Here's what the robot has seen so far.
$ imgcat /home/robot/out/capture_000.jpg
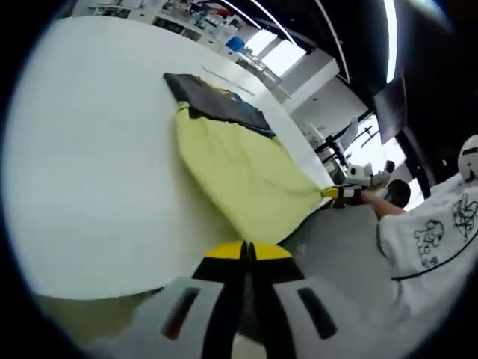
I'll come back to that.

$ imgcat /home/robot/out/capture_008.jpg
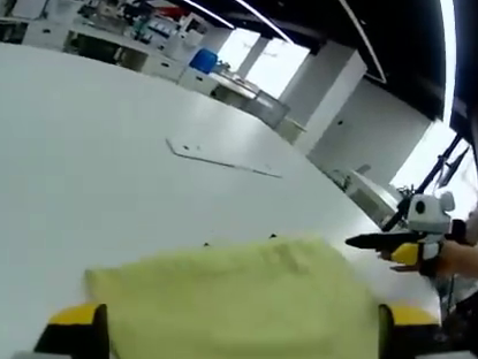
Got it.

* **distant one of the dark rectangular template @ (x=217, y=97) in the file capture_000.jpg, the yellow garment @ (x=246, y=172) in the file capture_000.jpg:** the dark rectangular template
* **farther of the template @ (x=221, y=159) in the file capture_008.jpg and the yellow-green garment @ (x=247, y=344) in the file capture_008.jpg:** the template
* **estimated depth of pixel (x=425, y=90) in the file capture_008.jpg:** 3.304 m
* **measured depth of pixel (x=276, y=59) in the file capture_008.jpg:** 5.646 m
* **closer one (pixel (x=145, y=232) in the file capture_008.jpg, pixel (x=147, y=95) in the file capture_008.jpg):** pixel (x=145, y=232) in the file capture_008.jpg
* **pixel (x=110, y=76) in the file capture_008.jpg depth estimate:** 0.578 m
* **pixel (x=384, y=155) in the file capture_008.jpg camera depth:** 4.354 m
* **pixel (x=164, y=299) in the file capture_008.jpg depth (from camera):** 0.152 m
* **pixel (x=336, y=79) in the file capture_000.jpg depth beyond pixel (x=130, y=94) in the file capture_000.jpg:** 3.879 m
